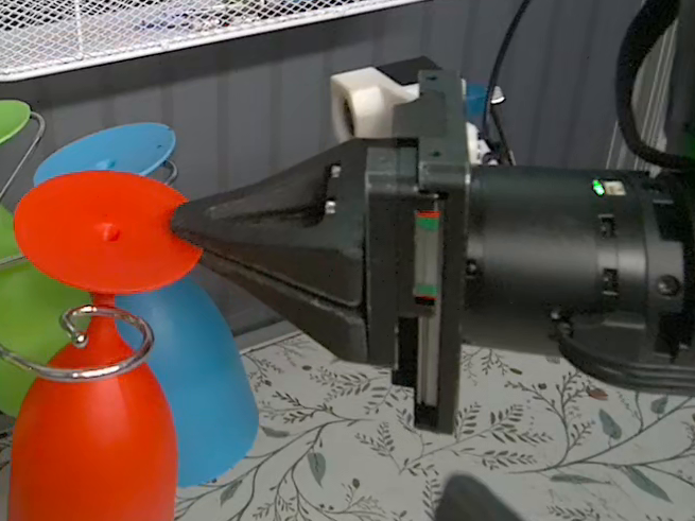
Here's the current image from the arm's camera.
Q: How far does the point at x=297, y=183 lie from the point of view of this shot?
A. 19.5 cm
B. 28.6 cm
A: B
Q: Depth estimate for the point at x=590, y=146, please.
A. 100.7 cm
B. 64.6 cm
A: A
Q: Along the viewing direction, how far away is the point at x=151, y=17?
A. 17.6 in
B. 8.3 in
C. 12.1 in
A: A
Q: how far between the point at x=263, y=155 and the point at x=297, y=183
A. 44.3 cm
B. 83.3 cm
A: A
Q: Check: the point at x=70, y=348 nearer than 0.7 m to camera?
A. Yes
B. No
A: A
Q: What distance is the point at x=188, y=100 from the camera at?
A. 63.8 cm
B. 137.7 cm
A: A
